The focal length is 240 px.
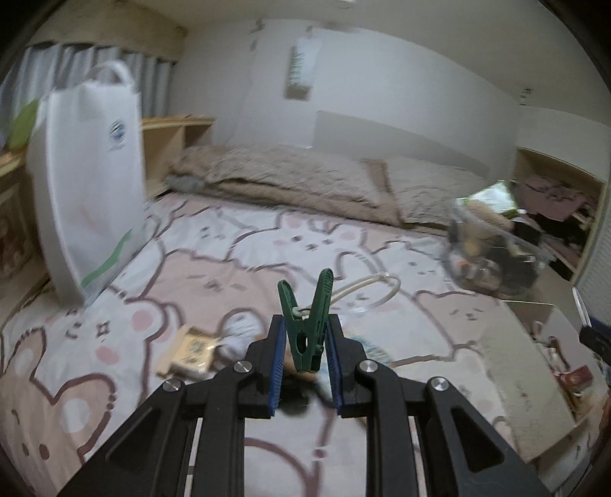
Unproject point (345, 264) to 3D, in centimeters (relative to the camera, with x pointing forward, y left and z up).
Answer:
(57.1, -10.2, -0.5)

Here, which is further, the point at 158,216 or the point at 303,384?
the point at 158,216

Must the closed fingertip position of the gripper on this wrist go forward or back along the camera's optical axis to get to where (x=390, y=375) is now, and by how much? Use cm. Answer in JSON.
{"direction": "back", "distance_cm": 5.9}

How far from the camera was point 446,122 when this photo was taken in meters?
0.998

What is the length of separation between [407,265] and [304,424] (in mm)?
512

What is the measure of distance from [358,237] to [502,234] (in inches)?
17.18

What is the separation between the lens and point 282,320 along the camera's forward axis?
0.391ft

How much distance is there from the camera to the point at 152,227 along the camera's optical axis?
55.6 centimetres

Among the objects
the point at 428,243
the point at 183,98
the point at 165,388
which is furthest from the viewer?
the point at 183,98

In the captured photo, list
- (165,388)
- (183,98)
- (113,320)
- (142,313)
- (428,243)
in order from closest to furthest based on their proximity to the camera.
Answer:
(165,388) → (113,320) → (142,313) → (428,243) → (183,98)

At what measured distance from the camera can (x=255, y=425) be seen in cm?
23.0

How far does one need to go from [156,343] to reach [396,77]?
4.791ft

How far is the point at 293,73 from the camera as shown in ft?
2.788

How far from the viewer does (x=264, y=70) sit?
0.915m

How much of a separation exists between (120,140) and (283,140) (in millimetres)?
983

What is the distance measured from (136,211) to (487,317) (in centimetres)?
87.3

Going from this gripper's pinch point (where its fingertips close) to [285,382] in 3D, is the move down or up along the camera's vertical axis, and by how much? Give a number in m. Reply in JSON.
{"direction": "down", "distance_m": 0.111}

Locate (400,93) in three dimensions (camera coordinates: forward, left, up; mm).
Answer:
(946, -524, 909)

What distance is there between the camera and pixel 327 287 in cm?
12.1

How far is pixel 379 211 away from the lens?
0.864 m

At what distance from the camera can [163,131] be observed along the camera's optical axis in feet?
2.533

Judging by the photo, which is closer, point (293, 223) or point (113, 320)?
point (113, 320)

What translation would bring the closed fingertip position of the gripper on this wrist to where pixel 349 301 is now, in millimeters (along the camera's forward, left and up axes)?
(331, -93, -43)

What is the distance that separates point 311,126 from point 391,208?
621mm

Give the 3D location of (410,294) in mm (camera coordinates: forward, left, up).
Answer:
(504, -250, -74)

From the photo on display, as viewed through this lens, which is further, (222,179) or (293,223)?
(222,179)

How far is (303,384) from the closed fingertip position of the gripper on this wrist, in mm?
175
